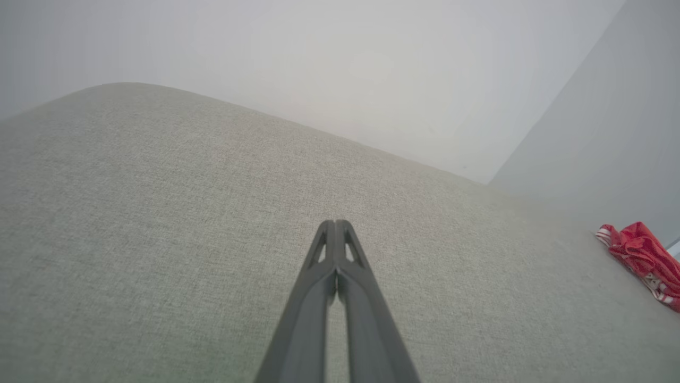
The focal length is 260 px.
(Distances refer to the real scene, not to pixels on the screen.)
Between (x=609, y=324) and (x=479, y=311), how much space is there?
0.627 ft

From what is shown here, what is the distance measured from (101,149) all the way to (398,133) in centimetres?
59.4

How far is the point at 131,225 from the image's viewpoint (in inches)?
7.52

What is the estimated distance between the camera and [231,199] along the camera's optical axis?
0.784 feet

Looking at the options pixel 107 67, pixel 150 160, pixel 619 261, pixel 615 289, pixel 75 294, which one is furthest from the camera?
pixel 107 67

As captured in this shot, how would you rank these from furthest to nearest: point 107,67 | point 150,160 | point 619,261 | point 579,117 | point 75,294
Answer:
point 579,117 > point 107,67 > point 619,261 > point 150,160 > point 75,294

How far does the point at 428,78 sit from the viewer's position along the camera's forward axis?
1.966ft

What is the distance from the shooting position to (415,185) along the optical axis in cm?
37.6

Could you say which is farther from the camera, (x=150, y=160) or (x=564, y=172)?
(x=564, y=172)

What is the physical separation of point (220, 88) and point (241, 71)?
0.222 feet

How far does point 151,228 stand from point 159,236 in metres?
0.011

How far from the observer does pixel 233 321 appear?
16.6cm

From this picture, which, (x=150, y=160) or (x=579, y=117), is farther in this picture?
(x=579, y=117)

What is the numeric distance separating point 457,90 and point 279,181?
538mm

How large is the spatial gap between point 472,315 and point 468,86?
56.8 cm

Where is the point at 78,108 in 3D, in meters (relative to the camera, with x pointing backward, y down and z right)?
(-0.296, -0.113, -0.318)

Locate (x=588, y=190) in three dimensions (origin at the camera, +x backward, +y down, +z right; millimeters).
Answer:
(-873, -42, 858)

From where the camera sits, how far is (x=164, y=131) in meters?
0.296

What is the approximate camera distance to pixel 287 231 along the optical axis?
23.0cm

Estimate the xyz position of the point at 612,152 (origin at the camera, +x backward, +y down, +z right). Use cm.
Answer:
(-76.4, -15.3, 83.5)

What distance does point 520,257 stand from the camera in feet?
1.034

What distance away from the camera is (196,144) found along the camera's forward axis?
0.954 ft

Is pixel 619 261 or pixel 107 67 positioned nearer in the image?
pixel 619 261
